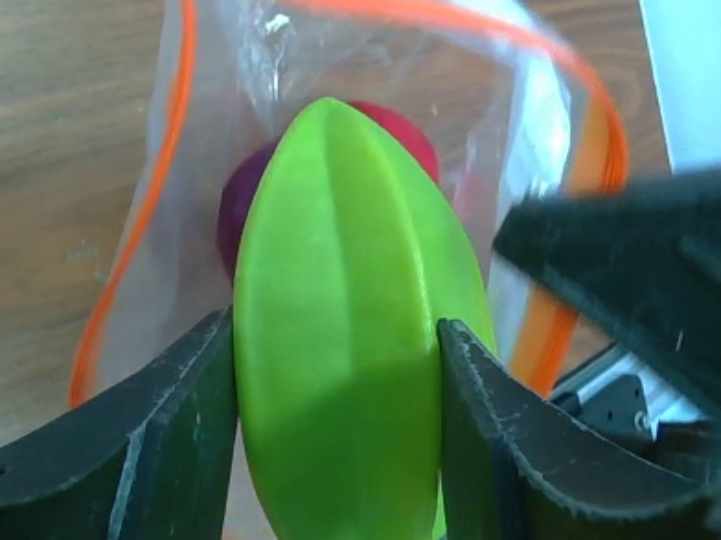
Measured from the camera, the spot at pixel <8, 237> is twenty-nine centimetres away.
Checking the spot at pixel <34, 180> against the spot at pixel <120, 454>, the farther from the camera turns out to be the spot at pixel <34, 180>.
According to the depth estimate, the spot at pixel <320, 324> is thirteen centimetres from the camera.
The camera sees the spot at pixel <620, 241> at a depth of fourteen centimetres.
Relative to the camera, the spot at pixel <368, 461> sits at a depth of thirteen centimetres.
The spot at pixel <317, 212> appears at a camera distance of fourteen centimetres.
